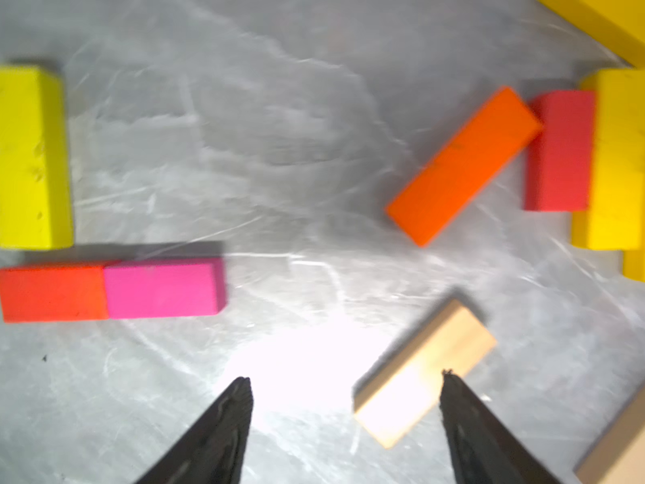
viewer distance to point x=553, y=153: 139 mm
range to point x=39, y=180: 152 mm
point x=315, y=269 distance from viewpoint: 165 mm
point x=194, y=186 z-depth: 163 mm
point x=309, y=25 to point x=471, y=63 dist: 94 mm
